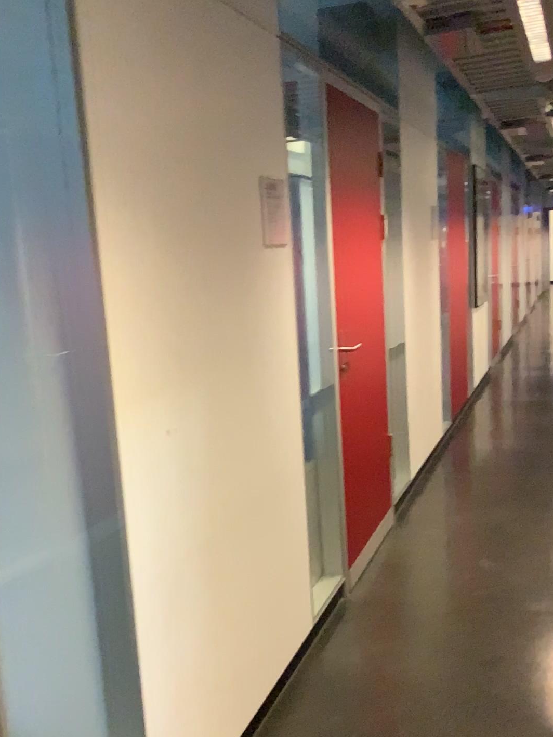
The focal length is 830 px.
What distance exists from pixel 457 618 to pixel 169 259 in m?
2.01

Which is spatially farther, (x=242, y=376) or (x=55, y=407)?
(x=242, y=376)

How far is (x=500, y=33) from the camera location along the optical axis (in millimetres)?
3603

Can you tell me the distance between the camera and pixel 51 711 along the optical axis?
199cm

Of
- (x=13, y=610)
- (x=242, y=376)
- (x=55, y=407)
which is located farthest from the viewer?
(x=242, y=376)

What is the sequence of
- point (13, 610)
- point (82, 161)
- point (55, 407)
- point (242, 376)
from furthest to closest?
1. point (242, 376)
2. point (13, 610)
3. point (55, 407)
4. point (82, 161)

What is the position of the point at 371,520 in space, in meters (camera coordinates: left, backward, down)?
(-0.46, -3.96, 0.73)

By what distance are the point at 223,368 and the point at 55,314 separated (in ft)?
2.16

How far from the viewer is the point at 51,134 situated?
1.68 metres

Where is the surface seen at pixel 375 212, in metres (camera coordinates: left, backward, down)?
(-0.48, -4.10, -0.76)

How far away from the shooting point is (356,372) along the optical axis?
3784 millimetres

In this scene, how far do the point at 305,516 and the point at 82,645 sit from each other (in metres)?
1.23

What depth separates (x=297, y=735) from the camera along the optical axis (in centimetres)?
250

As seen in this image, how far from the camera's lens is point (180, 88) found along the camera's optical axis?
6.88ft

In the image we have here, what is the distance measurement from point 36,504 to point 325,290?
1.85 metres

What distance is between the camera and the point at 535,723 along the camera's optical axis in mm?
2493

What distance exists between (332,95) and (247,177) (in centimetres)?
131

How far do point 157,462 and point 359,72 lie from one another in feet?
8.74

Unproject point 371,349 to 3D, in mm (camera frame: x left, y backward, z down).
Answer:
(-455, -3990, -91)

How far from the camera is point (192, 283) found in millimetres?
2145

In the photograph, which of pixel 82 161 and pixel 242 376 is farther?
pixel 242 376

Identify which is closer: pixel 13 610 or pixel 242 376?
pixel 13 610

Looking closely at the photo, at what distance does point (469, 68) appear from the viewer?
444cm
